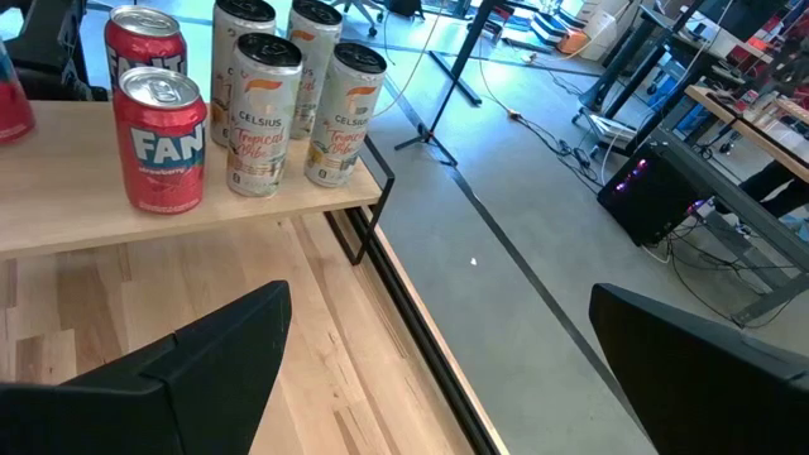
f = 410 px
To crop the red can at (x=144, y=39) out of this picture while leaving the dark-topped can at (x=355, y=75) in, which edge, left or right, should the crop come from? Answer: left
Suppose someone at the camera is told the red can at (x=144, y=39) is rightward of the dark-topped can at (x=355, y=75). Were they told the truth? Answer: no
